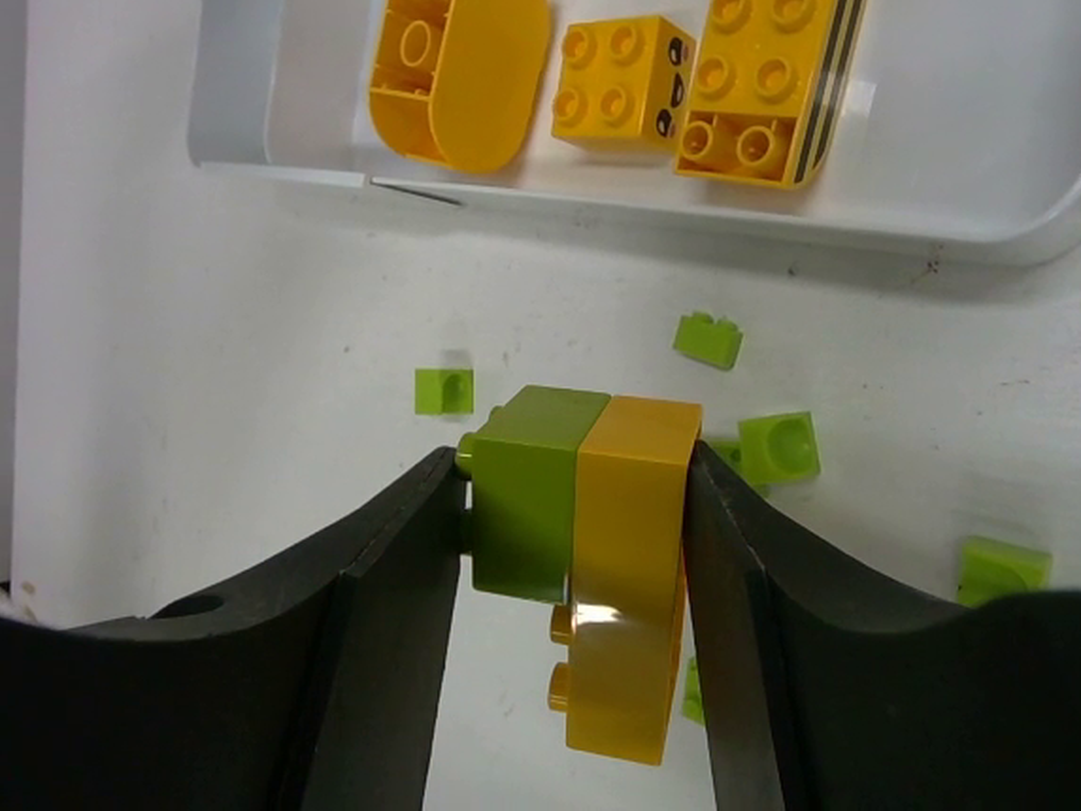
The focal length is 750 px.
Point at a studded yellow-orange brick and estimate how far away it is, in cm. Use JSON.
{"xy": [623, 83], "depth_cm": 19.5}
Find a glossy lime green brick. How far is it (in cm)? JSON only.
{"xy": [523, 453], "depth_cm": 12.8}
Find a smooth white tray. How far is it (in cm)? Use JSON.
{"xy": [980, 140], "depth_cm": 16.1}
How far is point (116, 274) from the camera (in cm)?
46.6
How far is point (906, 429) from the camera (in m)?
0.172
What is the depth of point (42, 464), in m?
0.547
